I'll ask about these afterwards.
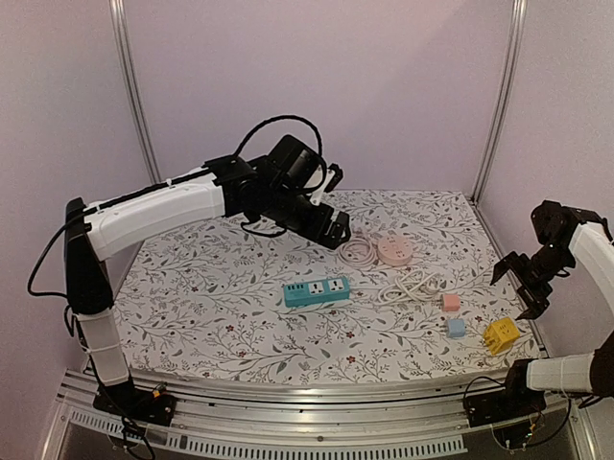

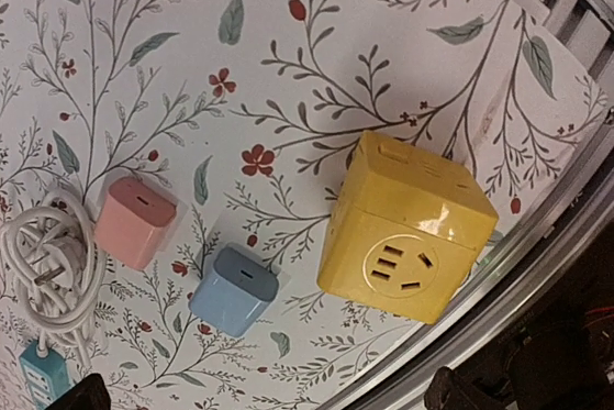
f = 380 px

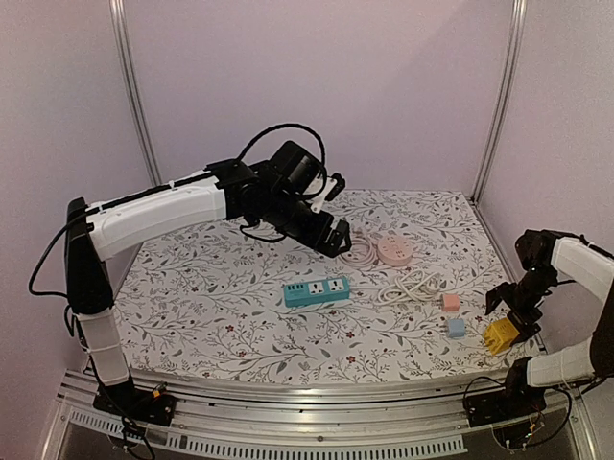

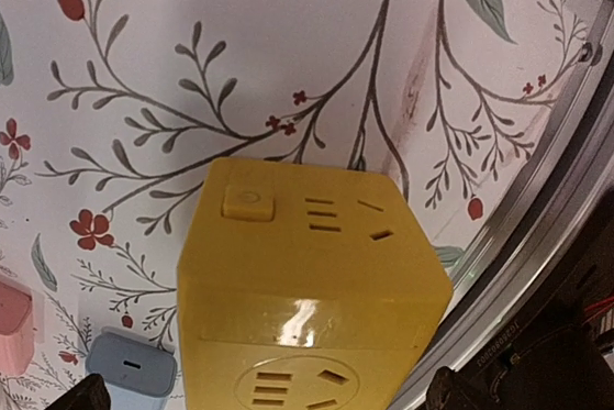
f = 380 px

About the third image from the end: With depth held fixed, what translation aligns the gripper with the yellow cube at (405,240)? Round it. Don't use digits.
five centimetres to the right, two centimetres up
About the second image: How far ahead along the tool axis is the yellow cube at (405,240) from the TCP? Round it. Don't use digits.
six centimetres
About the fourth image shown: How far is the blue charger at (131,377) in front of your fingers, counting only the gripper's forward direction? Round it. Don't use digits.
four centimetres
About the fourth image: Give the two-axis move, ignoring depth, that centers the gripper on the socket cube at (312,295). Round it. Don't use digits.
one centimetre to the right, four centimetres up
